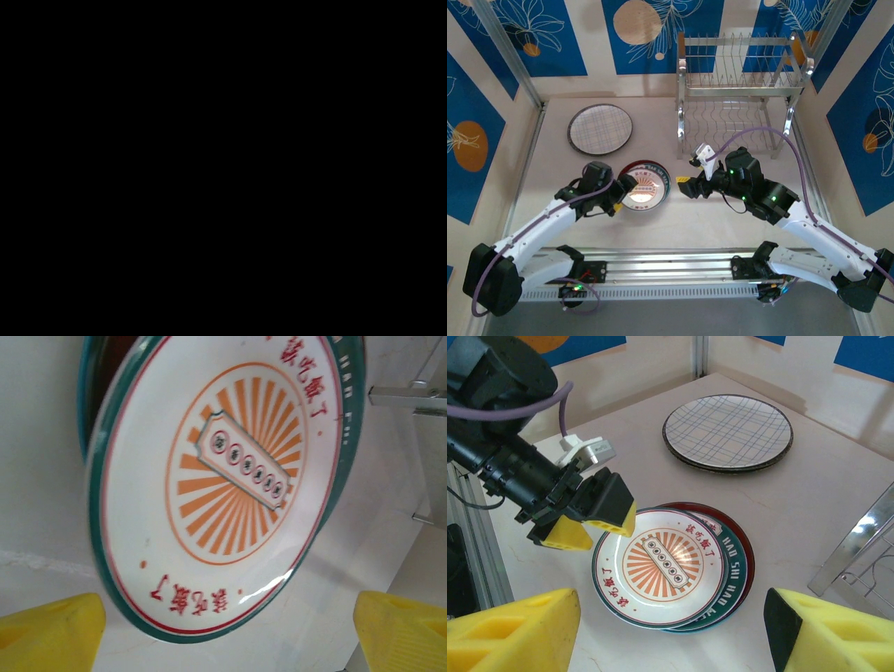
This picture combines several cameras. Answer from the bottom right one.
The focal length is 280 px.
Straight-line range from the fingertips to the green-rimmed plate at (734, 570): 0.29 metres.
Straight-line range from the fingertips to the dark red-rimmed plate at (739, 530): 0.33 metres.
